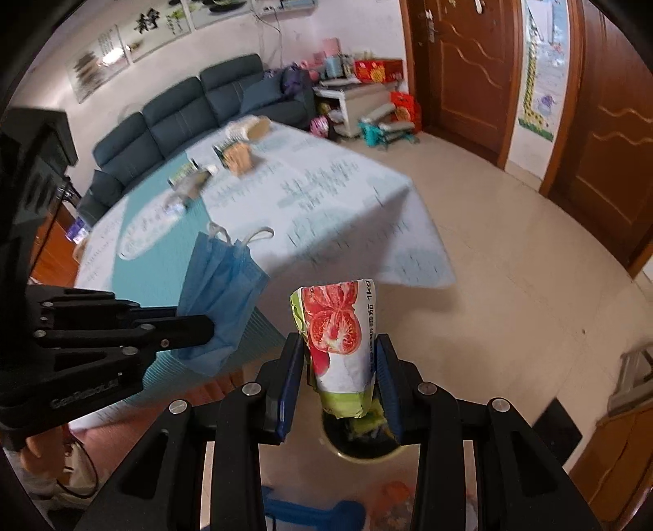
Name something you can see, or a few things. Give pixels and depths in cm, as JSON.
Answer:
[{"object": "tomato packet", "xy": [341, 339], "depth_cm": 10.1}]

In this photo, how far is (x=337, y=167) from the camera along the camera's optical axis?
12.29 inches

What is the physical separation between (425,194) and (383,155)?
49.1cm

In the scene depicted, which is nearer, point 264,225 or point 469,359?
point 264,225

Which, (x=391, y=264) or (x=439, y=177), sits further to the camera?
(x=439, y=177)

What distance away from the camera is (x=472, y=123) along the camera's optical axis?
139.1 cm

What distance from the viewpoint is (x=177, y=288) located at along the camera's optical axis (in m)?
0.239

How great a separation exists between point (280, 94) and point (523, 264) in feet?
6.086

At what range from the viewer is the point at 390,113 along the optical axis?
155.0 cm

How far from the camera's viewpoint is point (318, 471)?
636 mm

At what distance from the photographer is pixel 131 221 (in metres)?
0.370

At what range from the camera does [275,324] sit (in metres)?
0.299

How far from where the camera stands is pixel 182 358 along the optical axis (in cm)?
13.0

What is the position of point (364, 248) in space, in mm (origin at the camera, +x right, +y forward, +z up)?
(36, 316, 41)

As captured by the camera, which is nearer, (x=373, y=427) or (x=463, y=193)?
(x=373, y=427)

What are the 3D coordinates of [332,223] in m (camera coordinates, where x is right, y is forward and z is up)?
(-0.004, 0.253, 0.058)

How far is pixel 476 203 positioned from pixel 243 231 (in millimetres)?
1268

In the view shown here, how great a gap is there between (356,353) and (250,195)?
0.286m
